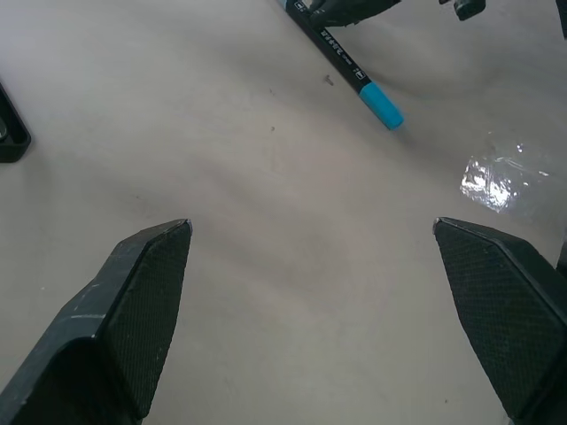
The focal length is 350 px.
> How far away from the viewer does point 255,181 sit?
190 mm
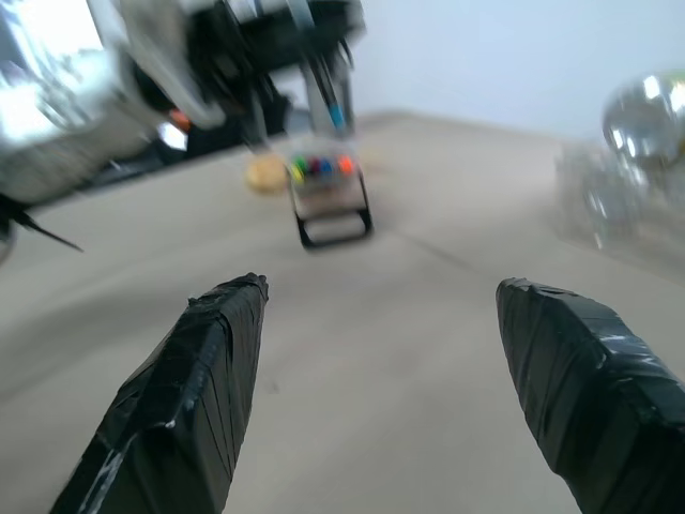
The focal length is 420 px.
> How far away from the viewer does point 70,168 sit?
277 mm
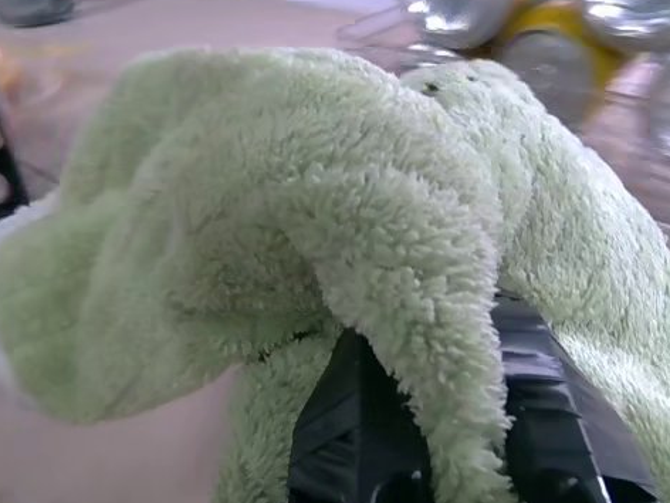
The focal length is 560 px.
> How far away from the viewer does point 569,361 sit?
68 mm
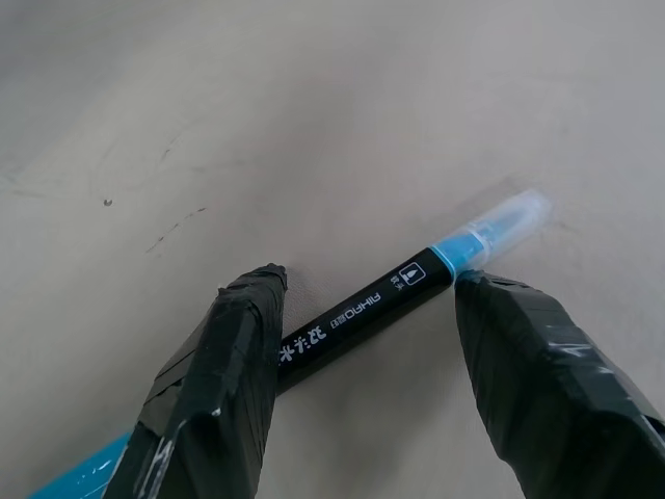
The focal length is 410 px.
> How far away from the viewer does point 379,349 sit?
100 mm
